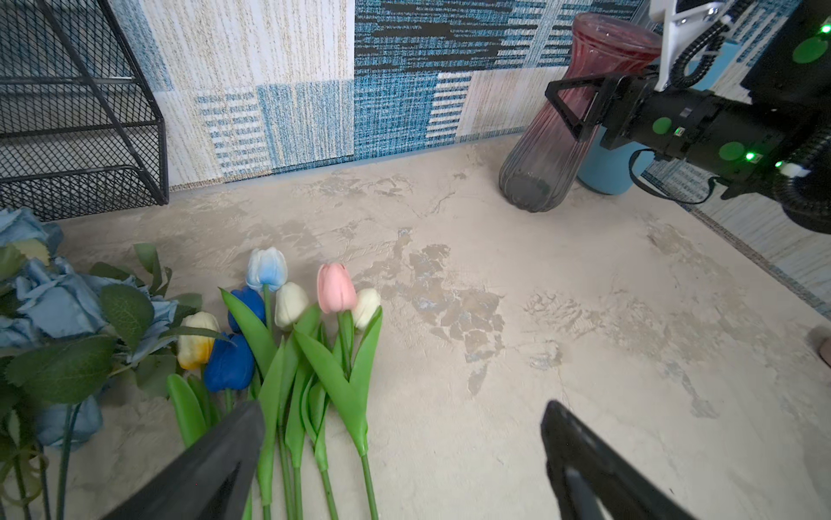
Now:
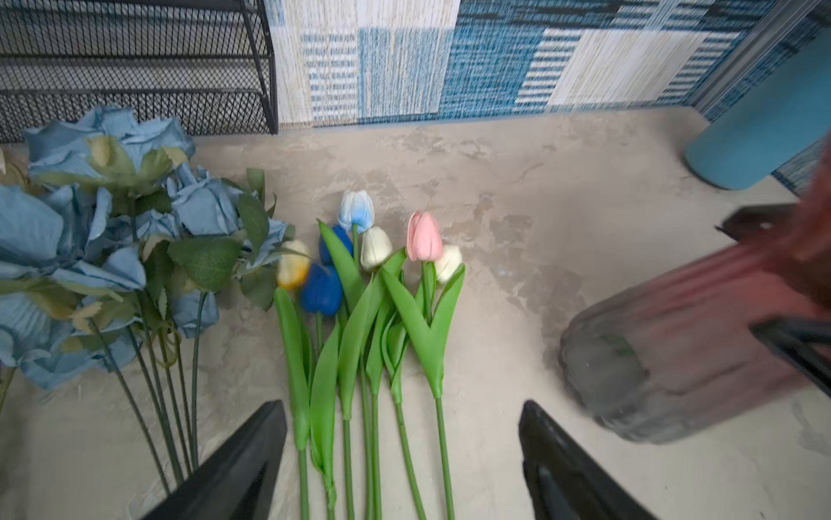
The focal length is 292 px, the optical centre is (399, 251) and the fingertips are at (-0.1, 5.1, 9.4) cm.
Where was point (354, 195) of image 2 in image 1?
[262, 254]
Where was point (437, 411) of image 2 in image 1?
[364, 470]
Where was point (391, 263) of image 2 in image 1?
[304, 321]
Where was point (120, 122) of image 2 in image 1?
out of view
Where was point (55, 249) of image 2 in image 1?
out of view
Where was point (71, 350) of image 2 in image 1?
out of view
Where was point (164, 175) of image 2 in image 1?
[17, 273]
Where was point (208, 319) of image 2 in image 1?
[88, 428]
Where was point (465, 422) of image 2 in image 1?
[396, 473]
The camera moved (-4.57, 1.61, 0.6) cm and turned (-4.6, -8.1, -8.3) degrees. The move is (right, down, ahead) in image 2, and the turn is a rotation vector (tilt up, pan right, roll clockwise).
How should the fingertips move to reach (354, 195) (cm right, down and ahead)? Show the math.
Match in image 1: (262, 254)
Lens distortion: small
Corrected for the turn = (262, 254) rotated by (4.6, 8.1, 8.3) degrees = (311, 215)
Parallax in x = 311 - 354 = -43 px
Pixels from centre = 311 - 399 = -88 px
Depth = (focal length × move right - pixels from centre × move ahead) / parallax = (292 × (-4.57) - (-88) × 0.6) / (-43) = (-1334.44 - (-52.8)) / (-43) = -1281.64 / (-43) = 29.8 cm
Right of the camera ≈ -4.6 cm
Down from the camera ≈ -5.3 cm
Offset = (right, down, depth) - fingertips = (-4.6, -5.3, 29.8) - (-0.1, 5.1, 9.4) = (-4.5, -10.4, 20.4) cm
Between the fingers? no
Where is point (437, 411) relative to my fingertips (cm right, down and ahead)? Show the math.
Match in image 1: (364, 470)
Lens distortion: small
Corrected for the turn = (364, 470) rotated by (4.6, 8.1, 8.3) degrees = (379, 429)
Parallax in x = 379 - 437 = -58 px
Pixels from centre = 379 - 399 = -20 px
Depth = (focal length × move right - pixels from centre × move ahead) / parallax = (292 × (-4.57) - (-20) × 0.6) / (-58) = (-1334.44 - (-12)) / (-58) = -1322.44 / (-58) = 22.8 cm
Right of the camera ≈ 3.0 cm
Down from the camera ≈ 11.7 cm
Offset = (right, down, depth) - fingertips = (3.0, 11.7, 22.8) - (-0.1, 5.1, 9.4) = (3.1, 6.6, 13.4) cm
Between the fingers? no
